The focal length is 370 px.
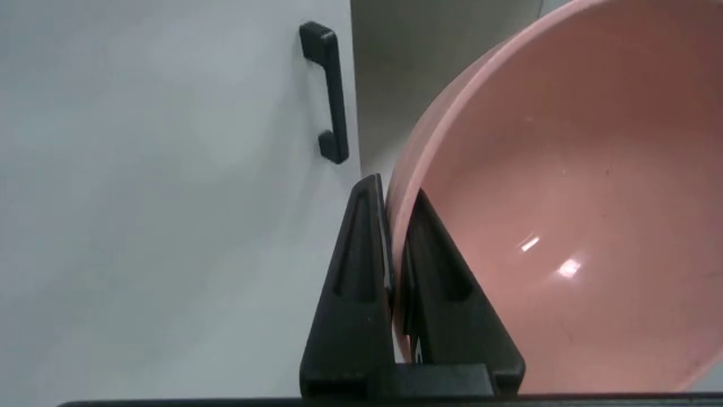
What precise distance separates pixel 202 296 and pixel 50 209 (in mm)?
129

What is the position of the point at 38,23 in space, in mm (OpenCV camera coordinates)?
(-108, -63, 125)

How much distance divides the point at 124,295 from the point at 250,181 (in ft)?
0.324

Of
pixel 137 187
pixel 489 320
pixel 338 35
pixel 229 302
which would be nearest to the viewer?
pixel 489 320

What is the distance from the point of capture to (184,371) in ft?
1.004

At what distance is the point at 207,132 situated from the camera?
199mm

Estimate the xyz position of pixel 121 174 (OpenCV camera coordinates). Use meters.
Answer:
(-0.113, -0.016, 0.175)

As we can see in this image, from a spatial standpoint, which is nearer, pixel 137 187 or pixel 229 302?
pixel 137 187

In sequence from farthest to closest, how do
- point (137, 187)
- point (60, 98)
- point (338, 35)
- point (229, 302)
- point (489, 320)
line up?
point (229, 302) → point (338, 35) → point (137, 187) → point (60, 98) → point (489, 320)

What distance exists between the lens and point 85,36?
13.7 cm

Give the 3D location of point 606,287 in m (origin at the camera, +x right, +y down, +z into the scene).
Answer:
(0.106, 0.034, 0.158)

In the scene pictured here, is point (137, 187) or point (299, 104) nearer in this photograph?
point (137, 187)

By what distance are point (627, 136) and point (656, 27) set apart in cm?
4.3

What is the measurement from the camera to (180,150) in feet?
0.631

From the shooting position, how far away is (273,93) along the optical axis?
219mm

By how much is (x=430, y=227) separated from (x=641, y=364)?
12.2 cm

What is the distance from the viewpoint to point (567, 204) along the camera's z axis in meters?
0.157

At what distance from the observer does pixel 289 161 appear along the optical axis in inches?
10.36

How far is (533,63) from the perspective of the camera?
0.119 metres

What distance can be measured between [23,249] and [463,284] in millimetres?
186

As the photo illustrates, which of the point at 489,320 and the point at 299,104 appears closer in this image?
the point at 489,320

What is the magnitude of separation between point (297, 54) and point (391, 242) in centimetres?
16.5

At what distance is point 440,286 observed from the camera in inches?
3.13
